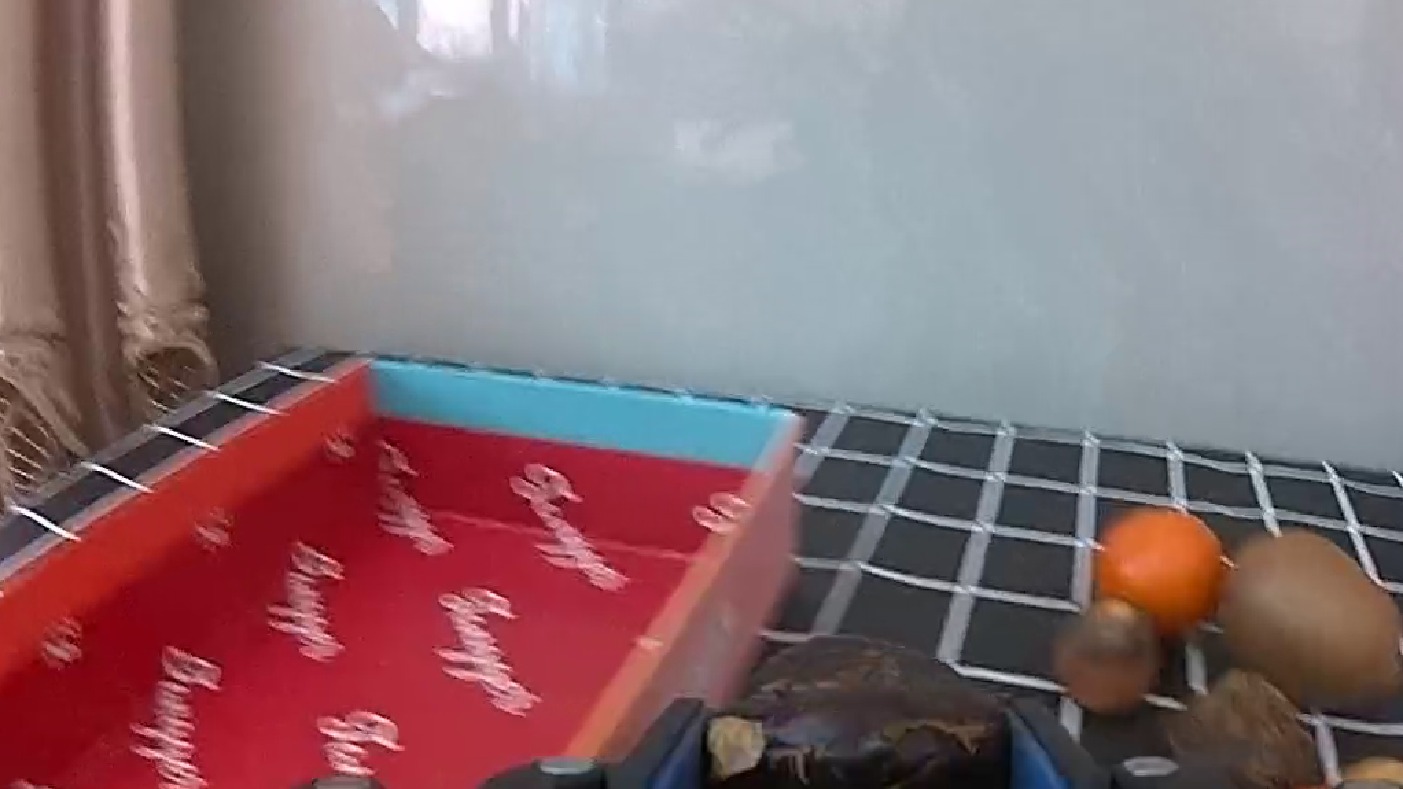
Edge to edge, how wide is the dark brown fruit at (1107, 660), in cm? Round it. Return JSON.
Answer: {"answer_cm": 3}
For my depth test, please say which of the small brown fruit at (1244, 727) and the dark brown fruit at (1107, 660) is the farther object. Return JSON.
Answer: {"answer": "dark brown fruit"}
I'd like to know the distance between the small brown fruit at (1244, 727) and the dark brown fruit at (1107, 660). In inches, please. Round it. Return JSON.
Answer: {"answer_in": 2}
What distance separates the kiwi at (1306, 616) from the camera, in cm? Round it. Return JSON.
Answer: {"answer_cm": 27}
